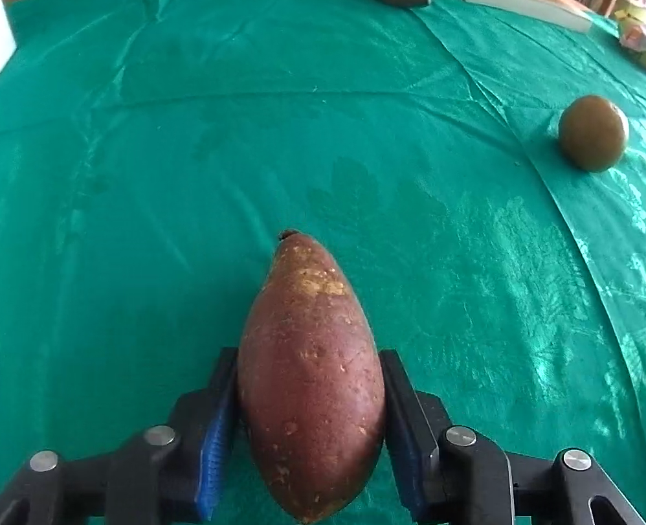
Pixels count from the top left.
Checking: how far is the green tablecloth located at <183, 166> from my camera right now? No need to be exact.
roughly 174 mm
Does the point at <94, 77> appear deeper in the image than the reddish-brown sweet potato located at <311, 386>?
yes
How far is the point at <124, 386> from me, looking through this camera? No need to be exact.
roughly 120 mm
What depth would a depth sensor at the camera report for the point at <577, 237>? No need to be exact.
roughly 181 mm
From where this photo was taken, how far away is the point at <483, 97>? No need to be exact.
roughly 237 mm
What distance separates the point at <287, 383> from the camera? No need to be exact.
roughly 89 mm
